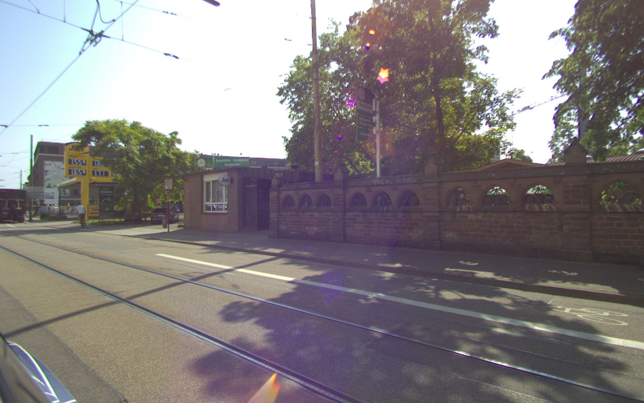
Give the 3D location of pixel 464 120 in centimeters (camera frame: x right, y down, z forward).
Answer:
(524, -290, 1288)

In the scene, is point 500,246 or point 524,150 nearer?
point 500,246

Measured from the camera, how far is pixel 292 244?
1299 centimetres

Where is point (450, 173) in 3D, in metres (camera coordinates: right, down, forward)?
(3.76, -0.80, 10.26)

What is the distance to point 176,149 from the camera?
109 ft

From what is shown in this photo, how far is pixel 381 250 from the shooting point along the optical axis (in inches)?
424

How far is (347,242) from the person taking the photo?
12.4m

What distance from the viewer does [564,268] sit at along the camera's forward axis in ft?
24.8

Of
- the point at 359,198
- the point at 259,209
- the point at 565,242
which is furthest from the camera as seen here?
the point at 259,209

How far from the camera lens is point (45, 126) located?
695 inches

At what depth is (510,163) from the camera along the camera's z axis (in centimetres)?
1090

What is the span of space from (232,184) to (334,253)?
10.0 meters

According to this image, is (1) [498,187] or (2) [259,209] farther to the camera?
(2) [259,209]

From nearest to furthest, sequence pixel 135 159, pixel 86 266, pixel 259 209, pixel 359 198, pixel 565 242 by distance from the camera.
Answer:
pixel 565 242
pixel 86 266
pixel 359 198
pixel 259 209
pixel 135 159

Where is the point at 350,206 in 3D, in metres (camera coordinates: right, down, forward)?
(1.01, 0.17, 12.55)

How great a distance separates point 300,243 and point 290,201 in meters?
2.20

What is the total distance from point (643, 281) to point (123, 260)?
477 inches

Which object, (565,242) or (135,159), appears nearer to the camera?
(565,242)

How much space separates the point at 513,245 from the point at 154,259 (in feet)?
32.8

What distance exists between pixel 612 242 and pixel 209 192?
19.0 m

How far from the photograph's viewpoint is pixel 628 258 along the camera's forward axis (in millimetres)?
7632

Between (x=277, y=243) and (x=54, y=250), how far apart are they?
8.31 m

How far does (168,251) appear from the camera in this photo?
40.0ft
